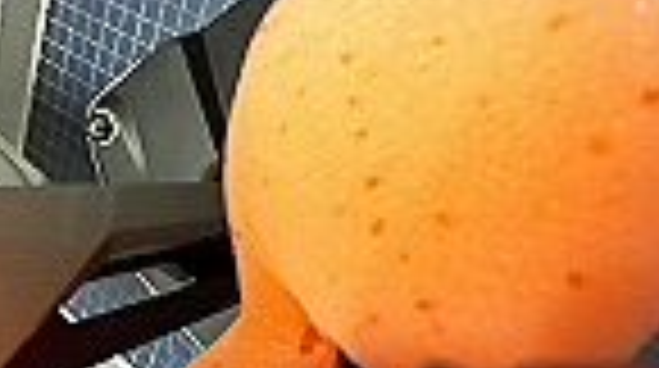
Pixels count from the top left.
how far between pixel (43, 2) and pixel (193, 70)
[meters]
0.739 meters

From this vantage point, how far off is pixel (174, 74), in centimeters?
51.7 centimeters

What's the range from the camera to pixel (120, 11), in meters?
0.867 meters

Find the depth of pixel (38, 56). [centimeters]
98.2 centimeters

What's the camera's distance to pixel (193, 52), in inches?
20.7 inches

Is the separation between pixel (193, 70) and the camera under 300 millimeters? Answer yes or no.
no

